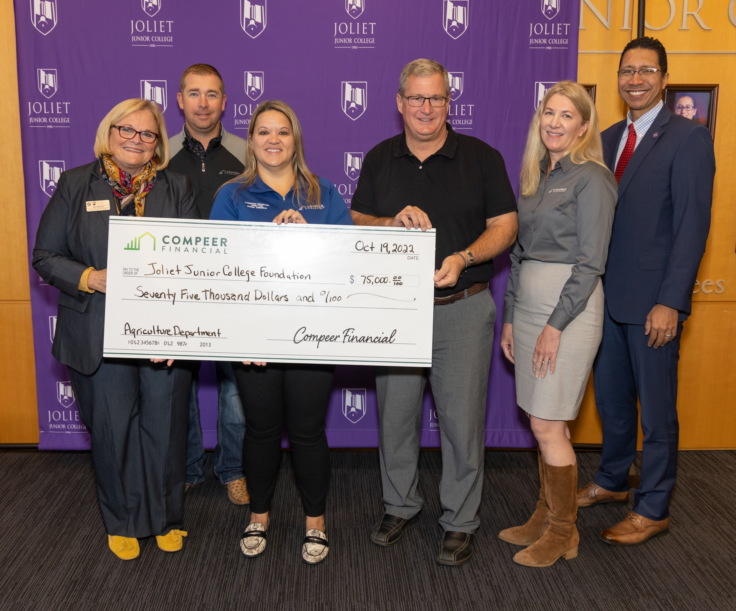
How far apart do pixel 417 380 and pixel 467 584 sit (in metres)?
0.85

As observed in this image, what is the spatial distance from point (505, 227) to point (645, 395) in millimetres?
1028

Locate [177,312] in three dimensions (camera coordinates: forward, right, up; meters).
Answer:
(2.09, -0.73, -0.03)

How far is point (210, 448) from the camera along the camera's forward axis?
3.51m

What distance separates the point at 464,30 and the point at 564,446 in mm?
2351

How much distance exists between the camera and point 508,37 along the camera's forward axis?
3.14 m

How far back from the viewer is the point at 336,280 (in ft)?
6.82

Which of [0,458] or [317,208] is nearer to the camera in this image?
[317,208]

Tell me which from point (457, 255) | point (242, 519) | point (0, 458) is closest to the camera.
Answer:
point (457, 255)

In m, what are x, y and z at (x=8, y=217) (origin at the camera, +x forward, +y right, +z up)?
(3.32, -2.20, 0.54)

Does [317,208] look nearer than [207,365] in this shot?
Yes

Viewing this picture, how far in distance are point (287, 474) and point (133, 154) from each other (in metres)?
1.91

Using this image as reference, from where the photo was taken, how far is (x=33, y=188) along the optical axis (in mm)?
3207

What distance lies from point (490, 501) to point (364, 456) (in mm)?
898

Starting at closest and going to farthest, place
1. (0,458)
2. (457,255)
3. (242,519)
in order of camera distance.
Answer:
(457,255) → (242,519) → (0,458)

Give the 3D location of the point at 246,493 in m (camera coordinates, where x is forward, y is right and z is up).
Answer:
(2.83, -0.63, -0.98)

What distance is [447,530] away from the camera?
2.40 meters

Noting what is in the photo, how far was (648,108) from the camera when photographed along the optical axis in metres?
2.48

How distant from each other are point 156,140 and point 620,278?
2.10m

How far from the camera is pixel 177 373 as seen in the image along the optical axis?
2.32 meters

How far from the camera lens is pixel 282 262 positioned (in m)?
2.07

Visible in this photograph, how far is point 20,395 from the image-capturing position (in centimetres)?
350

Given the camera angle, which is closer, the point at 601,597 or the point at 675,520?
the point at 601,597
